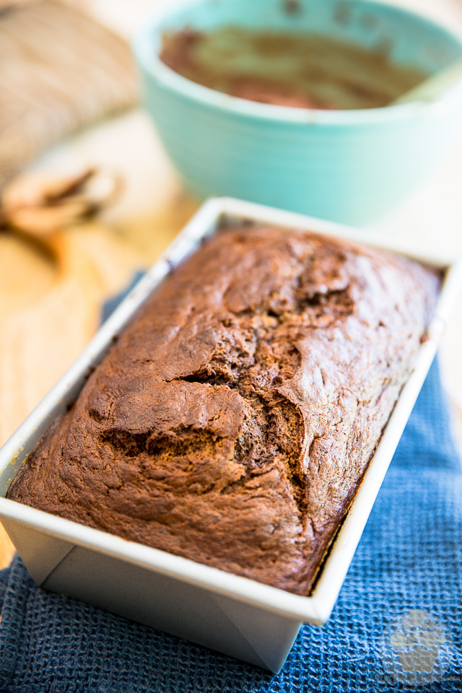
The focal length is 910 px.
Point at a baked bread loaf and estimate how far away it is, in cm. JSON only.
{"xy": [240, 404], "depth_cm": 35.5}
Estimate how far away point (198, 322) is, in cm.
38.9
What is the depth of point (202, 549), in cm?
32.6
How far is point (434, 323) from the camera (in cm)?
41.5
